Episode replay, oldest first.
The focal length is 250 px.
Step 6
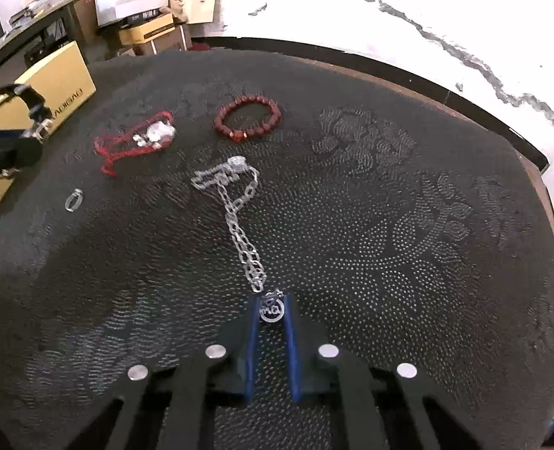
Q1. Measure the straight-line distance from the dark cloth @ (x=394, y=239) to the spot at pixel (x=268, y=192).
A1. About 91 millimeters.

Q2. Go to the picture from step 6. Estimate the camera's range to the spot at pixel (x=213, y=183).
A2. About 179 millimeters.

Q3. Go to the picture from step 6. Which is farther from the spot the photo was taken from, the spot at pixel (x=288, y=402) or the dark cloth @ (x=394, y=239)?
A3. The dark cloth @ (x=394, y=239).

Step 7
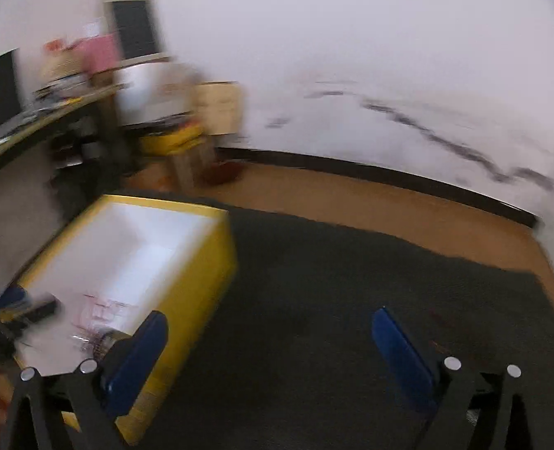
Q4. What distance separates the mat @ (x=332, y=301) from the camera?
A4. About 330 millimeters.

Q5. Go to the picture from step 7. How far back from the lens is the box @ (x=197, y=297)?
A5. About 294 millimeters.

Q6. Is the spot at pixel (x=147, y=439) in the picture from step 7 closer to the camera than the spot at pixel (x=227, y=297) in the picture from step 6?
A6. No.

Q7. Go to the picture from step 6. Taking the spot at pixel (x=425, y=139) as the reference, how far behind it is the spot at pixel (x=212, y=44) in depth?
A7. About 1203 millimeters.

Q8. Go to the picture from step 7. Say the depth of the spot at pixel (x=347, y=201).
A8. About 1339 millimeters.

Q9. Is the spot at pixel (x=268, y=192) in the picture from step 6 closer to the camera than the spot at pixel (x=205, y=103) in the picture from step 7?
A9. Yes.

